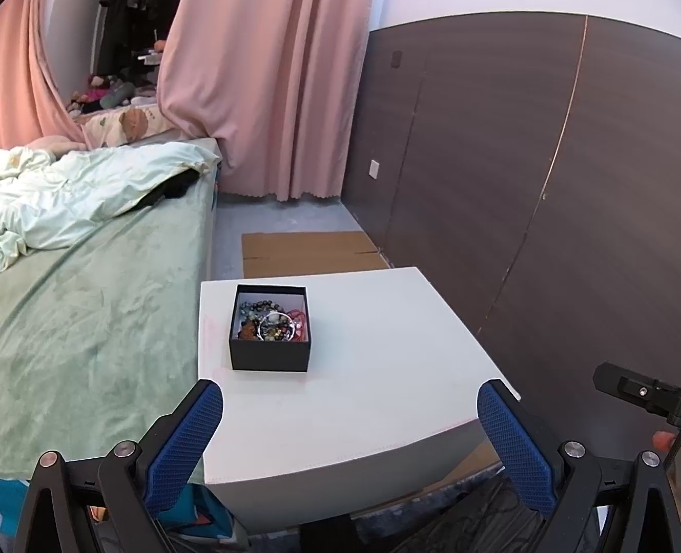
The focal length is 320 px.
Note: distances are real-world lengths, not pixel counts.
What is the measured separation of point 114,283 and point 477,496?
77.7cm

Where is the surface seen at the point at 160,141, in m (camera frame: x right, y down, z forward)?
(-1.017, -0.776, 1.460)

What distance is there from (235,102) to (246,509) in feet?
5.848

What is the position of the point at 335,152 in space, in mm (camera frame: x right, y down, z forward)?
(-34, -755, 1817)

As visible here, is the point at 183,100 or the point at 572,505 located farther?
the point at 183,100

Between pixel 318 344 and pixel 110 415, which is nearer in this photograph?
pixel 110 415

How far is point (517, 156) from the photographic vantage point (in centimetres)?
74.9

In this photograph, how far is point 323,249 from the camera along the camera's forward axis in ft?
5.129

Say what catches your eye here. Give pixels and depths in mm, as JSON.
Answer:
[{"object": "white square table", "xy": [371, 396], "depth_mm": 392}, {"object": "dark wood panel wall", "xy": [551, 166], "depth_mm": 644}, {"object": "small black open box", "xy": [270, 328], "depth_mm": 436}]

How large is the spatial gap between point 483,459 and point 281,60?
1977 millimetres

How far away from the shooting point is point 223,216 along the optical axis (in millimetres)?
1725

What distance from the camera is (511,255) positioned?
809 millimetres

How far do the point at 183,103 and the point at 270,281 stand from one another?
4.460ft

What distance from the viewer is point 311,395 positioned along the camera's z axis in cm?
38.0

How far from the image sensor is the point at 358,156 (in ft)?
5.882

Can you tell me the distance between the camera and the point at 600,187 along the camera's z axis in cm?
51.5

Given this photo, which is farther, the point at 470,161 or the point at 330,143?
the point at 330,143

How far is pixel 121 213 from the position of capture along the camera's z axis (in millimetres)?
696
